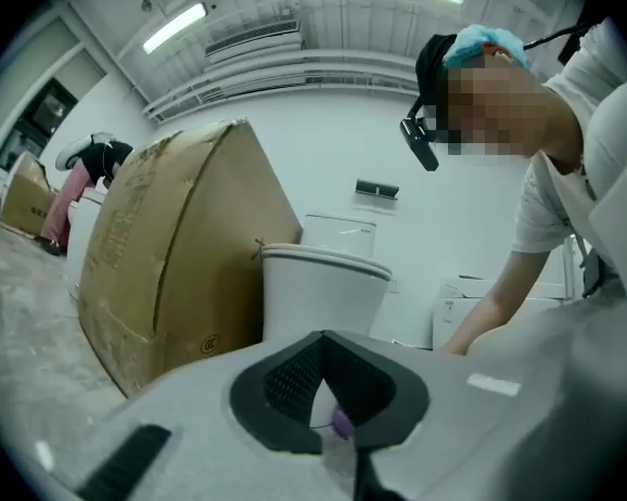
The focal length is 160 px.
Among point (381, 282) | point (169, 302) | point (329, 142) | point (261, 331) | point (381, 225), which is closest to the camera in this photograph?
point (169, 302)

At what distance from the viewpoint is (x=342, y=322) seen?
0.32 metres

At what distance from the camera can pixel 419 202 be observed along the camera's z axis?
41.19 inches

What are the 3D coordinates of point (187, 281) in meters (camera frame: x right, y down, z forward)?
(-0.212, 0.052, 0.234)

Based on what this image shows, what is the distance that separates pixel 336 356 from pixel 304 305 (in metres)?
0.24

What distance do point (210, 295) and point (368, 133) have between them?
166.7 cm

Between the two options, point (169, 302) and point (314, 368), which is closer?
point (314, 368)

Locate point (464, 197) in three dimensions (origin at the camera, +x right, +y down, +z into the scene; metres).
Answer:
(1.238, -0.436, 1.010)

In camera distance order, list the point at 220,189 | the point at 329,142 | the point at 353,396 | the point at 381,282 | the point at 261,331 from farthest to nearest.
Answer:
the point at 329,142 > the point at 261,331 > the point at 381,282 > the point at 220,189 > the point at 353,396

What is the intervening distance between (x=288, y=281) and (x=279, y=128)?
5.603 feet

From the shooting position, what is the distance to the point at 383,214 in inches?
41.49

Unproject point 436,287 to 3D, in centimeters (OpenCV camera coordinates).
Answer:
(79.3, 24.3, 88.8)

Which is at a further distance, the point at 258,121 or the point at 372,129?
the point at 258,121

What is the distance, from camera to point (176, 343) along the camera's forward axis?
20.9 cm

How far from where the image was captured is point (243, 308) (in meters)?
0.42

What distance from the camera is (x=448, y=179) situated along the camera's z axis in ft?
3.50

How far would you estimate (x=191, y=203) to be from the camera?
0.735ft

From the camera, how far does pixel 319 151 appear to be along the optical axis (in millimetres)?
1257

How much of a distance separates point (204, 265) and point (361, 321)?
33.7cm

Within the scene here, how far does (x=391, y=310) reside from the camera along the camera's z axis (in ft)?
2.93

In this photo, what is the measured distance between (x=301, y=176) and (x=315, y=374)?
1.30 metres

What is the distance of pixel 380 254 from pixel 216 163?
38.06 inches

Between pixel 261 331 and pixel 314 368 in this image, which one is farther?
pixel 261 331
